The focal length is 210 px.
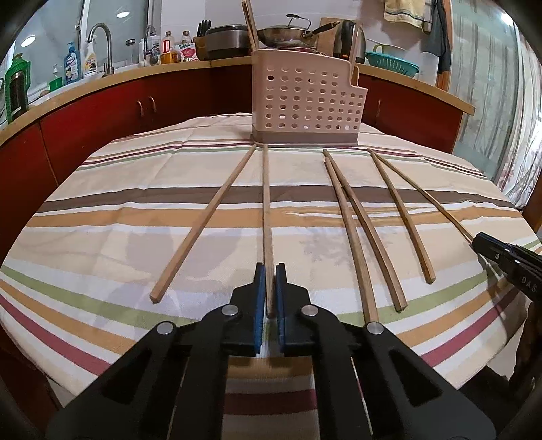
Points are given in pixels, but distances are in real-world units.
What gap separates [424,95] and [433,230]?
2.146 feet

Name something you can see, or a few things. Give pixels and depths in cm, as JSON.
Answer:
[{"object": "striped tablecloth", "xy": [102, 217], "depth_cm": 16.8}, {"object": "beige perforated utensil holder", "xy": [305, 102], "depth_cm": 26.3}, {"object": "wooden counter", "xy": [169, 73], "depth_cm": 60.4}, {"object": "loose chopstick", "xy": [203, 223], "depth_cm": 16.6}]

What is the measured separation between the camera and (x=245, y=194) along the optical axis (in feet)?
0.666

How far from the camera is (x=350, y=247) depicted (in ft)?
0.501

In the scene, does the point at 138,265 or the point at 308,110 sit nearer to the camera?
the point at 138,265

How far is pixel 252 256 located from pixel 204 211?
2.48 inches

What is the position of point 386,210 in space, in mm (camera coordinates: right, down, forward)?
(119, -9, 192)

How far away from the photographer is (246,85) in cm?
77.9

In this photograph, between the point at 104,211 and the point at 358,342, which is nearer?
the point at 358,342

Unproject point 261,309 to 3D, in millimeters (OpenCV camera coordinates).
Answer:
(-4, 39, 84)

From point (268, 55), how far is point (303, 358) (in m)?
0.309

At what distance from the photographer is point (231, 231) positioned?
0.164 m

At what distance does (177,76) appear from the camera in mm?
644

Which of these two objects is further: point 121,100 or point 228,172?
point 121,100

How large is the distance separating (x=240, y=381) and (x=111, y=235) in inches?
6.37

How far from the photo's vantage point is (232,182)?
0.216 metres

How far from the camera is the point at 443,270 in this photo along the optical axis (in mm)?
131

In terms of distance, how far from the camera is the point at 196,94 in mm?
778
